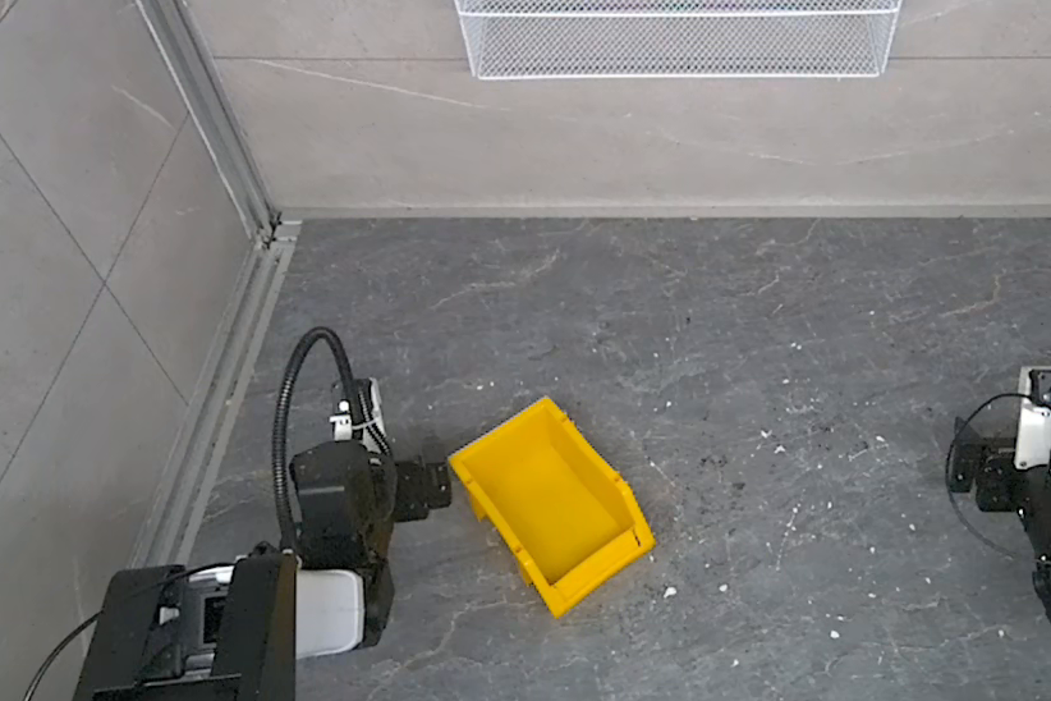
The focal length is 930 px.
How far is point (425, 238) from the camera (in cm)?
121.3
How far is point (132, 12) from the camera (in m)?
0.993
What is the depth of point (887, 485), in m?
0.981
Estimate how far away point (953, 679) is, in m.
0.857
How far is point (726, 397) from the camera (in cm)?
105.6
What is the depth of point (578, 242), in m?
1.202
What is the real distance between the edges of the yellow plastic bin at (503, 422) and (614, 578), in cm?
19.0
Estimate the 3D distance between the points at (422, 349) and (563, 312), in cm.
17.1
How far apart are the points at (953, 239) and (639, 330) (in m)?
0.433
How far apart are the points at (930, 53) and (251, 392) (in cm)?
87.2
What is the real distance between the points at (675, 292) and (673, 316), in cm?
3.9
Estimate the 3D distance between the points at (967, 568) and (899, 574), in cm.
7.1
